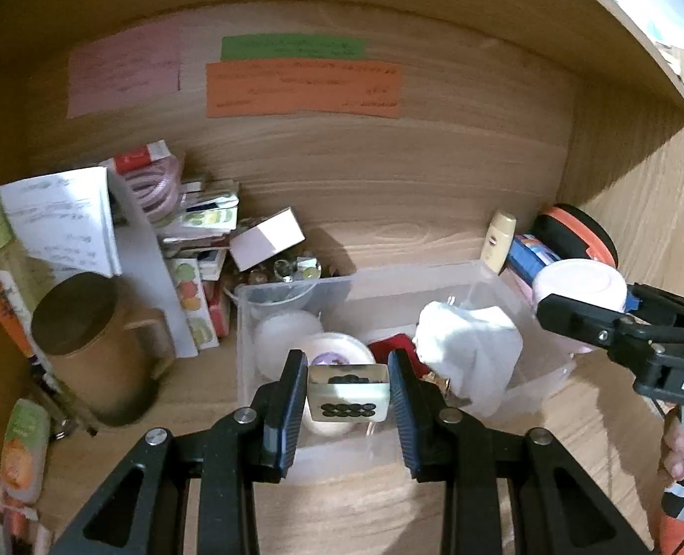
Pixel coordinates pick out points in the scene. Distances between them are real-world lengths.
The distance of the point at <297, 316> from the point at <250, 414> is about 16.8 centimetres.
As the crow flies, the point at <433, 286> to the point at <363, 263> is 12.1 centimetres.
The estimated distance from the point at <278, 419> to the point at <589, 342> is 13.4 centimetres.
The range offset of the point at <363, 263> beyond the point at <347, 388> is 29.2 centimetres.
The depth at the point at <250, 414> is 7.8 centimetres.
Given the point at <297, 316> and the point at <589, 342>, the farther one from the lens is the point at <297, 316>.
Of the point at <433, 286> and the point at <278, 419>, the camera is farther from the point at <433, 286>.
